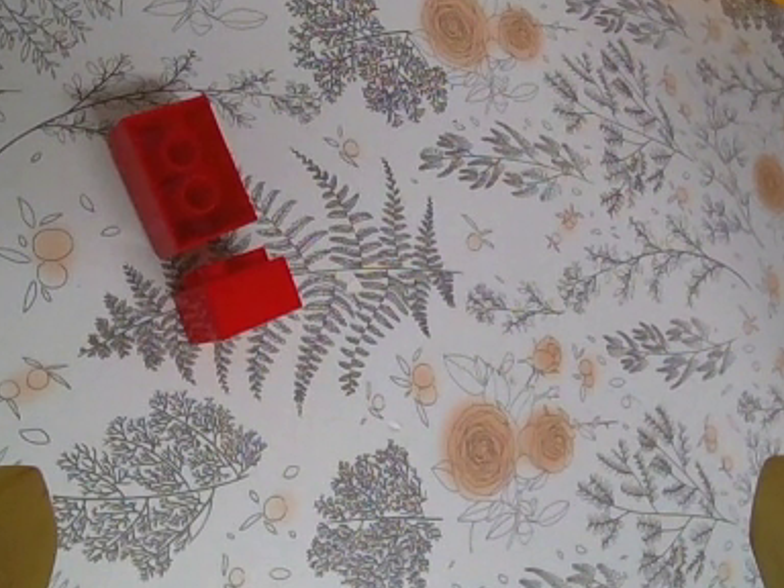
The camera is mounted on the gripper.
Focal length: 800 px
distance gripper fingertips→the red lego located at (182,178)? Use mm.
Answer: Right now, the red lego located at (182,178) is 193mm from the gripper tips.
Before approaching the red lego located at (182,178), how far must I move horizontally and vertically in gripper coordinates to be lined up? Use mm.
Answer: The alignment correction needed for the red lego located at (182,178) in gripper coordinates is 71mm to the left and 37mm down.
